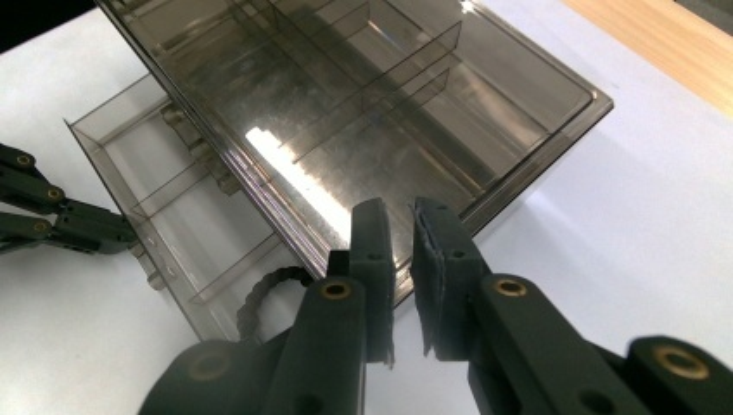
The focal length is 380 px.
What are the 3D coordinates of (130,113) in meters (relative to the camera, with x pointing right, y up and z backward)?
(-0.173, 0.069, -0.275)

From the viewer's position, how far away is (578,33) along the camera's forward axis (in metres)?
0.291

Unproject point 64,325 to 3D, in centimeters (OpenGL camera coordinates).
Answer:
(-17.9, -7.1, -22.1)

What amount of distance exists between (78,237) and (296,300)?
0.413 feet

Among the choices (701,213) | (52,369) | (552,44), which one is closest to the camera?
(52,369)

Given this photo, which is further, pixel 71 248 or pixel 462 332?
pixel 71 248

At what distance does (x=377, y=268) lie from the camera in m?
0.078

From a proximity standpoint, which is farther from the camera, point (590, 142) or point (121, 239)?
point (590, 142)

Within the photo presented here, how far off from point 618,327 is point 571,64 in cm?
18.9

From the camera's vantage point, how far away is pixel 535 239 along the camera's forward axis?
23.1 cm

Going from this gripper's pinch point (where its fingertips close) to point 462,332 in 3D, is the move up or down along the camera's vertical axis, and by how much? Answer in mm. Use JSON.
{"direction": "down", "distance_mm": 20}

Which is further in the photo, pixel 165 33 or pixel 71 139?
pixel 71 139

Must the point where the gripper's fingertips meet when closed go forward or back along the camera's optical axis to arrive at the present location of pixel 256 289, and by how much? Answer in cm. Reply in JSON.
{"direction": "forward", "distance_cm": 10.9}

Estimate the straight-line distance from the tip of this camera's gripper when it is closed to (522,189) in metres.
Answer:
0.056

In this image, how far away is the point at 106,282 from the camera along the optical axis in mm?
230

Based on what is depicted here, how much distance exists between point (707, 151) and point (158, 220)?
1.201ft

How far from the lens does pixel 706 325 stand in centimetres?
20.9

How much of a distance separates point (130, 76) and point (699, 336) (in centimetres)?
41.3

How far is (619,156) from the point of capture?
25.0 cm

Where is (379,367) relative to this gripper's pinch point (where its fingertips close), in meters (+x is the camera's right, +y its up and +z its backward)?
(-0.001, -0.082, -0.095)

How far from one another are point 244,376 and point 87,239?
209 mm

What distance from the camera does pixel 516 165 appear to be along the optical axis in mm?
139

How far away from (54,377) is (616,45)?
1.426 ft

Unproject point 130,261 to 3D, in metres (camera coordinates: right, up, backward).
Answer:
(-0.147, -0.034, -0.234)

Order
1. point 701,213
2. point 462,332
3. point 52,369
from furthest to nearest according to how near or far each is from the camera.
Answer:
point 701,213
point 52,369
point 462,332

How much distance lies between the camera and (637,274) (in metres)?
0.222

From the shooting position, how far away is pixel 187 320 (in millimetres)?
214
